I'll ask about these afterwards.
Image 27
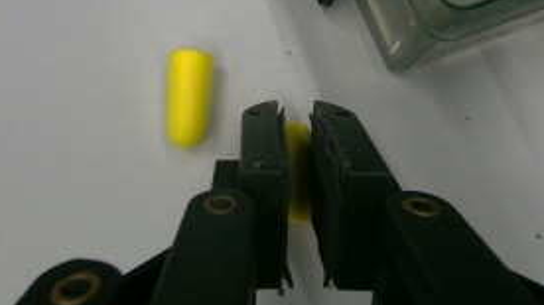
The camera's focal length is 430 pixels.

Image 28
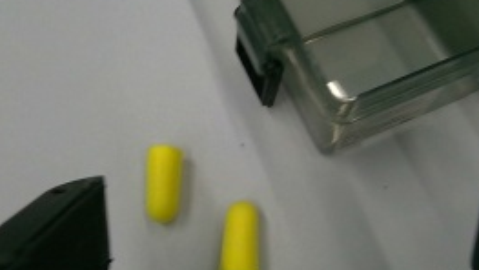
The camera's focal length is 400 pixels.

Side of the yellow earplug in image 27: left.
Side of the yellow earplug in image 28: left.
